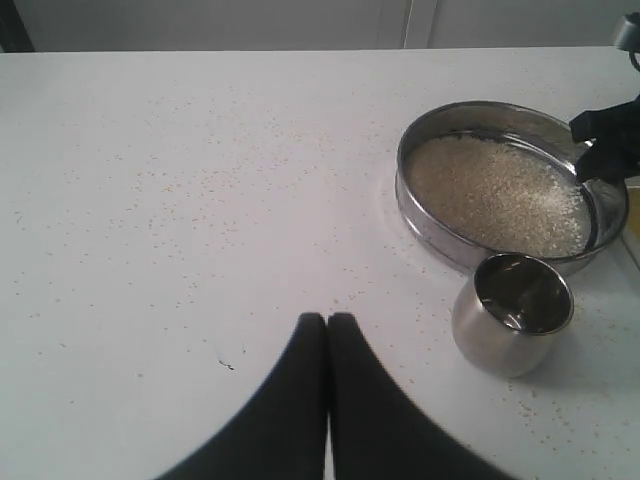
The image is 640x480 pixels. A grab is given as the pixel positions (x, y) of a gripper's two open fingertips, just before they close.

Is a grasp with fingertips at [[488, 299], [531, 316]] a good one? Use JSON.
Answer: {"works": false, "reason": "misses"}

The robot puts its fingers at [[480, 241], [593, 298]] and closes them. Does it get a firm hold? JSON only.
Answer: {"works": false, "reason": "slips"}

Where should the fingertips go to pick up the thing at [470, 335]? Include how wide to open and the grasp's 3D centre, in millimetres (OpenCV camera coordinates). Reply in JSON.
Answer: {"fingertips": [[453, 275], [572, 344]], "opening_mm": 90, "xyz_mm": [139, 66, 358]}

